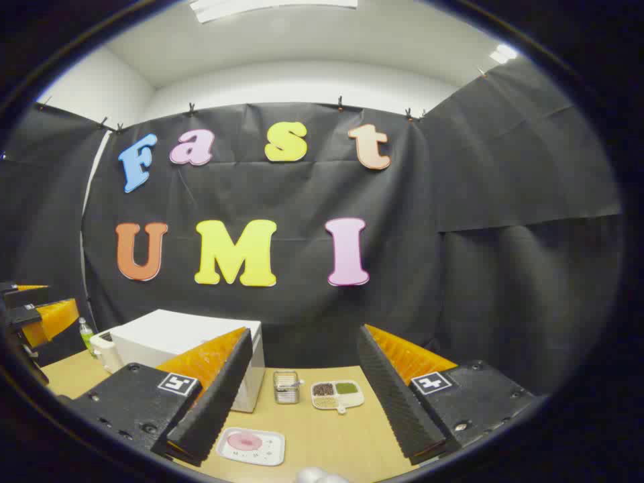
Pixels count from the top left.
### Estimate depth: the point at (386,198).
about 92.1 cm

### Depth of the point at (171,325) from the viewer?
about 52.6 cm

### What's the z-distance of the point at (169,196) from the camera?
about 73.6 cm

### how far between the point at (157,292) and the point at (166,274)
about 11.0 cm

